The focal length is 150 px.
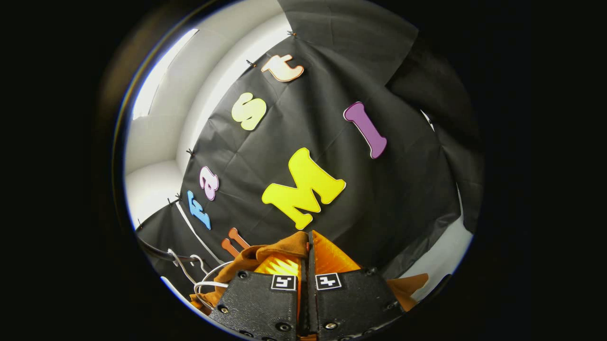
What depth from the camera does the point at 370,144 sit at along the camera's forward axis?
0.503 metres

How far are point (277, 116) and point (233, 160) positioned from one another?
12.19 inches

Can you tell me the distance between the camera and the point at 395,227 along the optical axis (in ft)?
1.998

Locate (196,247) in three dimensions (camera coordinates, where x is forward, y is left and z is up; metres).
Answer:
(0.620, 0.721, -0.502)

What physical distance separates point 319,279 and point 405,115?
0.674 meters

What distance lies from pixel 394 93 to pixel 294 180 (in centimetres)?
64.2

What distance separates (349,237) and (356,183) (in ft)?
0.998

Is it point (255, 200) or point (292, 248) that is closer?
point (292, 248)

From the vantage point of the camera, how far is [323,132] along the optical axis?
1.685 feet

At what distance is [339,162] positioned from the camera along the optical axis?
53.6cm

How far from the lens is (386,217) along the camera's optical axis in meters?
0.589

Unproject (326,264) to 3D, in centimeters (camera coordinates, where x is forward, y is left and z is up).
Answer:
(8.7, -1.6, -6.8)

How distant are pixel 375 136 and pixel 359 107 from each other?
5.74 inches

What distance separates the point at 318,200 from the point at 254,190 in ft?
0.965

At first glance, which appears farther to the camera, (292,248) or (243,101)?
(243,101)

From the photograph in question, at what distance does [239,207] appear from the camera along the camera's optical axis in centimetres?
67.4

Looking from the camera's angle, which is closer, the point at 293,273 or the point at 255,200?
the point at 293,273

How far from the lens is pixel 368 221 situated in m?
0.589

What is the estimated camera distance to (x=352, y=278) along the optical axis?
61mm

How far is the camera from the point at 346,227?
59.4 cm

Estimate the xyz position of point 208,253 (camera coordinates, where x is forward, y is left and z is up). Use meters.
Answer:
(0.650, 0.631, -0.535)
